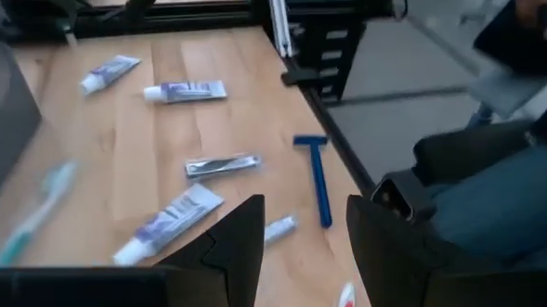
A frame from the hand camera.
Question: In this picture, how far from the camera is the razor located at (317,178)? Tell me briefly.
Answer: 31.0 cm.

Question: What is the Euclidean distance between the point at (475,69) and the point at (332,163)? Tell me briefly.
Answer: My estimate is 223.4 cm.

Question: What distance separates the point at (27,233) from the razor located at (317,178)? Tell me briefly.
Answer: Estimated: 26.2 cm.

